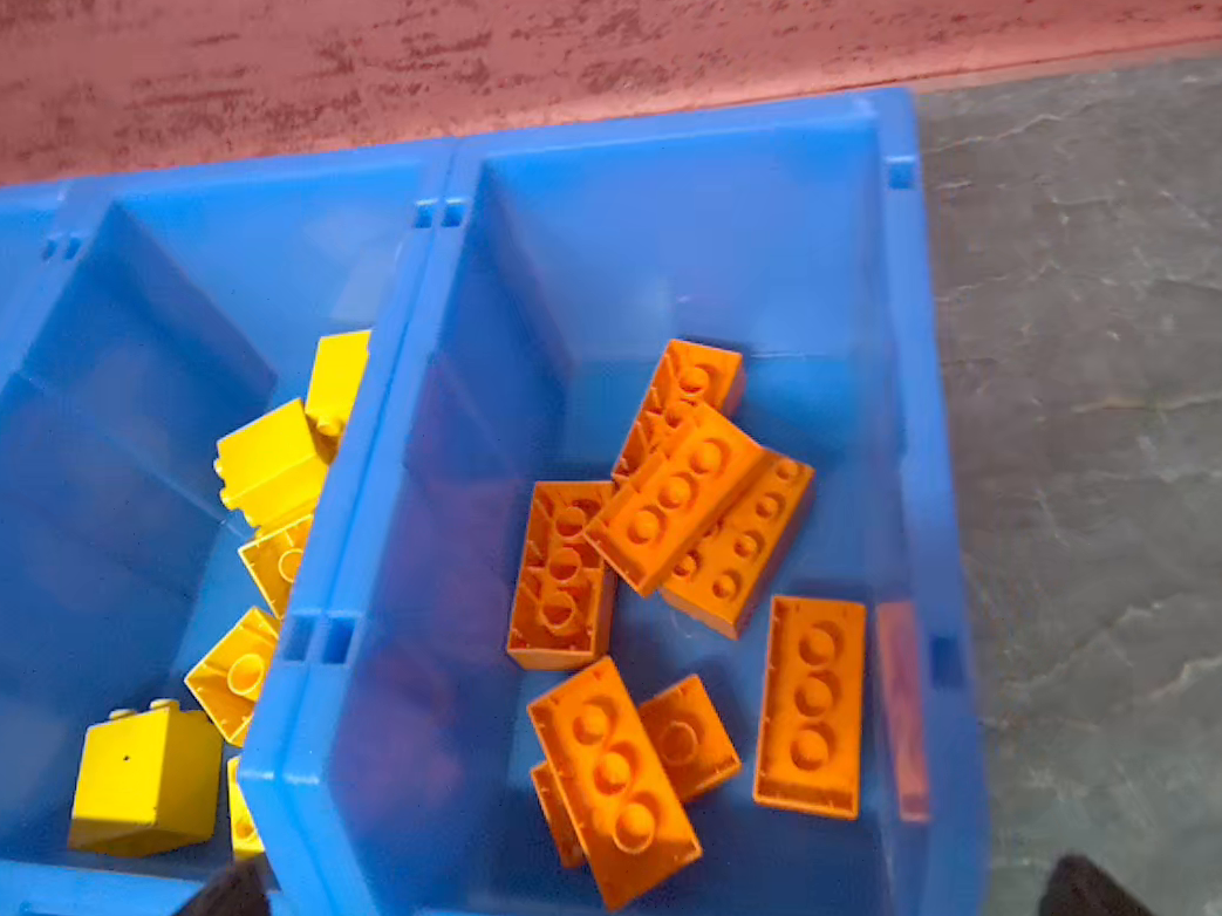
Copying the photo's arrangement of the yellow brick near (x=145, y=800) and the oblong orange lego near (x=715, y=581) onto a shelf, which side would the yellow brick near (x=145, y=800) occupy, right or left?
Left.
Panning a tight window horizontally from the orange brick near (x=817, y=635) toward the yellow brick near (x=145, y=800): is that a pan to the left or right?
Left.
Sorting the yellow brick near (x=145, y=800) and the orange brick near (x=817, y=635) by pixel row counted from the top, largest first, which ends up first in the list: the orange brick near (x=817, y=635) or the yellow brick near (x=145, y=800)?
The yellow brick.
